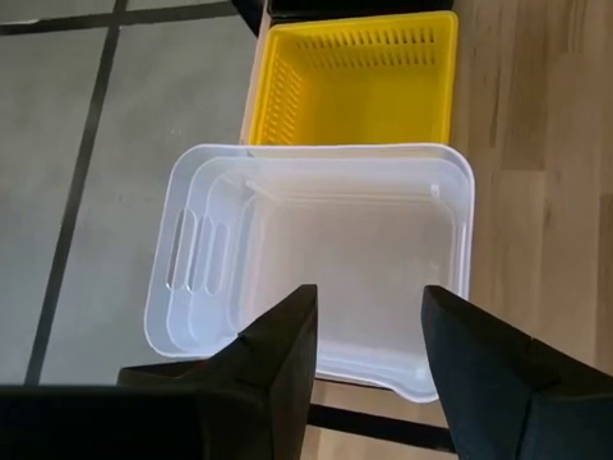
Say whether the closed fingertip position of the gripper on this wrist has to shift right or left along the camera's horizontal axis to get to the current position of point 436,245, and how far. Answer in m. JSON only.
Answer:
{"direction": "right", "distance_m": 0.090}

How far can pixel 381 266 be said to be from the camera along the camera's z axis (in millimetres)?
356

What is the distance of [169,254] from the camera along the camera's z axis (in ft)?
0.984

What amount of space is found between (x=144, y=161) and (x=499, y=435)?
1.652 metres

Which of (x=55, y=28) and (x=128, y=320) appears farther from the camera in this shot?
(x=55, y=28)

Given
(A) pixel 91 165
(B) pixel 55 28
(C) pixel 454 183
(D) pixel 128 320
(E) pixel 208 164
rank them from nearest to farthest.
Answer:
(C) pixel 454 183 < (E) pixel 208 164 < (D) pixel 128 320 < (A) pixel 91 165 < (B) pixel 55 28

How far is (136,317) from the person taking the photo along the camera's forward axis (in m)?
1.450

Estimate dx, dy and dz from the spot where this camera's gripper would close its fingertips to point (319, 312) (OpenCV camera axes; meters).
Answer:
(-0.007, 0.053, 0.261)

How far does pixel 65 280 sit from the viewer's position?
159.4 centimetres

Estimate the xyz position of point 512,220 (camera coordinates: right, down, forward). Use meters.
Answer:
(0.187, -0.009, 0.360)

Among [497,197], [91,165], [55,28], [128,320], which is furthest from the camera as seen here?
[55,28]

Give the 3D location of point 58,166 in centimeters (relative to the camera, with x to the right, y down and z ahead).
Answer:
(-98.6, -25.2, 172.6)

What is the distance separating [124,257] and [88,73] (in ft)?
2.703

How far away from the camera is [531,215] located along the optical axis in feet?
1.164

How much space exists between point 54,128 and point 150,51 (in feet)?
1.697

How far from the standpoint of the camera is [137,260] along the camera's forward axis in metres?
1.494

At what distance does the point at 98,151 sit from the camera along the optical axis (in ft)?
5.451

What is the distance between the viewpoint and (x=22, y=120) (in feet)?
6.097

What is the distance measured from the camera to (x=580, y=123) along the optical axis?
0.353m

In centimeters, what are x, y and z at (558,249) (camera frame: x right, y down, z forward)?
(22.0, 1.7, 34.2)

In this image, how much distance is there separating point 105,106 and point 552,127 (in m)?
1.726

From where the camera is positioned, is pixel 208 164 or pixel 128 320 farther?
pixel 128 320

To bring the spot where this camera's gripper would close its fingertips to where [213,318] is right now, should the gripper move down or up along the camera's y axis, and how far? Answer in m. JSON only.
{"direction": "down", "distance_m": 0.054}

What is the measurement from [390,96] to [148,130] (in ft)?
4.598

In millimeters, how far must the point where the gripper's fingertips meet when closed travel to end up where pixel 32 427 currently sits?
84

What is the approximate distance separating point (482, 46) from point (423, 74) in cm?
8.8

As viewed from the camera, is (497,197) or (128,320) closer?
(497,197)
